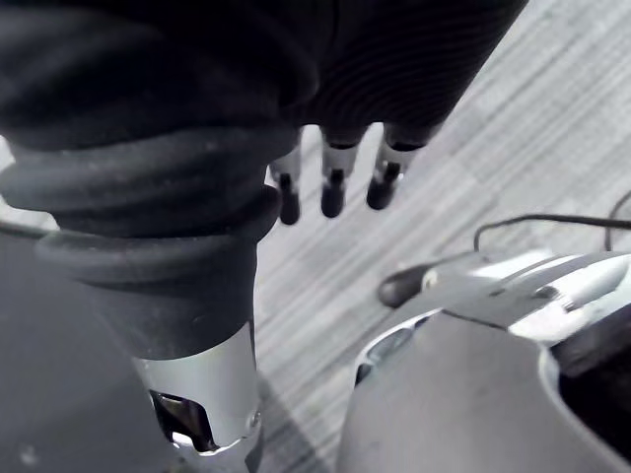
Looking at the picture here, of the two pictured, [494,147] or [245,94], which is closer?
[245,94]

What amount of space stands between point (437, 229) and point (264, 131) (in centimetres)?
55.5

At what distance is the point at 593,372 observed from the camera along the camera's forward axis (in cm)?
11.3

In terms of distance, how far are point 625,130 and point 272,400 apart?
0.794 metres

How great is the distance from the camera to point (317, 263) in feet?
1.983

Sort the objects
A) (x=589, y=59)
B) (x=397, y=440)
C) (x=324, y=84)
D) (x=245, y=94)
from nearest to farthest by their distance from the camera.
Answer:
1. (x=245, y=94)
2. (x=324, y=84)
3. (x=397, y=440)
4. (x=589, y=59)

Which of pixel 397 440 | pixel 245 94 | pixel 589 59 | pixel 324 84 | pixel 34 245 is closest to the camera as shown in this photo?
pixel 245 94

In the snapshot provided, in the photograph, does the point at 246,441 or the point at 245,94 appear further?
the point at 246,441

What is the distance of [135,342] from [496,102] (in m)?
0.669

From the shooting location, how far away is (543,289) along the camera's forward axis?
16.2 cm

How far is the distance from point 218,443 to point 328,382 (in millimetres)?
548

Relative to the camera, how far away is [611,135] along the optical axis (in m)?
0.488

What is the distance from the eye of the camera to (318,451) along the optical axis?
581 millimetres

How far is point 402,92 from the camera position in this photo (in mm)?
82

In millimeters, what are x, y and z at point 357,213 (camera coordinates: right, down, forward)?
(99, -68, 588)

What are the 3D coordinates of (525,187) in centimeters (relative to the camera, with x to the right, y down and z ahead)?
(38.0, -10.4, 51.9)

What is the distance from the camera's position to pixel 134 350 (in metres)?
0.067

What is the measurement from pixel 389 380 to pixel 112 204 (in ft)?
0.449

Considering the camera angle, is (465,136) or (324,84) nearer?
(324,84)

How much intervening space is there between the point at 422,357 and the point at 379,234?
45.0 cm

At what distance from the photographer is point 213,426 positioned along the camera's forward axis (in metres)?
0.079

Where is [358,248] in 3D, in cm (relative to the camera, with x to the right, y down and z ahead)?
(10.0, 0.2, 58.3)

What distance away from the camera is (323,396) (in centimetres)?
58.6
